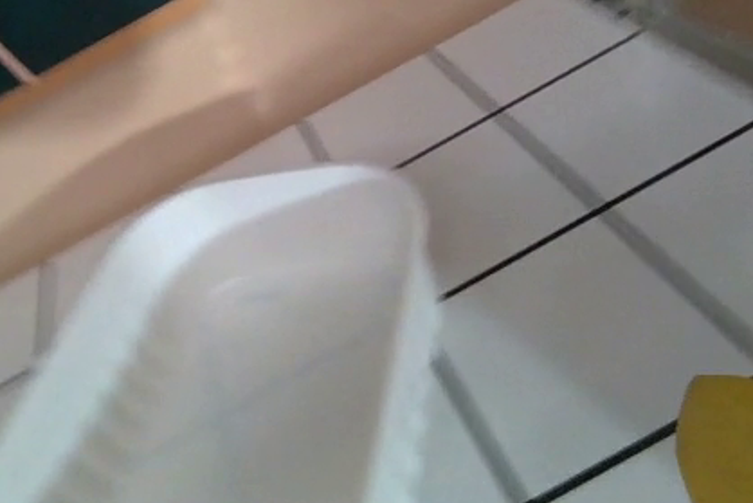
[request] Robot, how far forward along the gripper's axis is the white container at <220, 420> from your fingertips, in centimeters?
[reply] Approximately 17.0 cm
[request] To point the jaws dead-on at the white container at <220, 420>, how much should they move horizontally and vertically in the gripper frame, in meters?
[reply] Left by 0.043 m, down by 0.180 m
